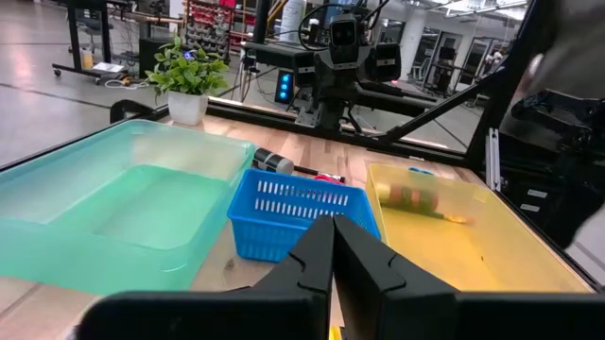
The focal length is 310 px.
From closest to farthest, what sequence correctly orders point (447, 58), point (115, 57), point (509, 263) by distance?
1. point (509, 263)
2. point (447, 58)
3. point (115, 57)

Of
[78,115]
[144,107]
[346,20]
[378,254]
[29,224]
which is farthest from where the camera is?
[78,115]

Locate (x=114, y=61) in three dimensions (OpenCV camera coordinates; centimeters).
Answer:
(-281.5, -164.9, 448.7)

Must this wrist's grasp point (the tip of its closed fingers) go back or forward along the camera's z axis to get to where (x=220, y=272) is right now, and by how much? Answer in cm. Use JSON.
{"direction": "forward", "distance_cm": 18.8}

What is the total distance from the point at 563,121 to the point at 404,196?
49.4cm

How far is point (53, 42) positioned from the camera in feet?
15.537

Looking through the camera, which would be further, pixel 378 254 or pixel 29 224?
pixel 29 224

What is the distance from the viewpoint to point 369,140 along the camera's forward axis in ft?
2.441

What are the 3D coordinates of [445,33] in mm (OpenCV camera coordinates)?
(1834, -1824, 3963)

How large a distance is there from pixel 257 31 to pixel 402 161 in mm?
830

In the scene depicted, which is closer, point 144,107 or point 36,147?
point 144,107

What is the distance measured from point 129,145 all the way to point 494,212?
0.528 m

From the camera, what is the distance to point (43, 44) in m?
4.693

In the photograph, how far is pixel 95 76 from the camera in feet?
13.089

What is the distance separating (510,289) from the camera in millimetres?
350

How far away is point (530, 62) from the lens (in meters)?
0.695

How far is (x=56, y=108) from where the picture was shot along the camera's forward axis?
2.858 metres

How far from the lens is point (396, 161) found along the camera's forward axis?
70.0cm

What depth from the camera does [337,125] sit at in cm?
73.9

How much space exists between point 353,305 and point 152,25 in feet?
18.900

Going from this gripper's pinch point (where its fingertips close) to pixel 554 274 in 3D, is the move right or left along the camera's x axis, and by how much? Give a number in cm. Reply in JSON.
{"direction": "right", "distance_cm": 24.2}

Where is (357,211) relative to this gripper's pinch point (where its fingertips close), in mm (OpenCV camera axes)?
(55, 28, 271)

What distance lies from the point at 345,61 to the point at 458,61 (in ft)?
13.861

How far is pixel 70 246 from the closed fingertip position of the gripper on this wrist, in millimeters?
219

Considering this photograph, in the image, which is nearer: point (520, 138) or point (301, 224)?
point (301, 224)

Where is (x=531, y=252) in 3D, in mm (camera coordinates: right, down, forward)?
(256, 90, 342)

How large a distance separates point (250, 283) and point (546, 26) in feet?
2.724
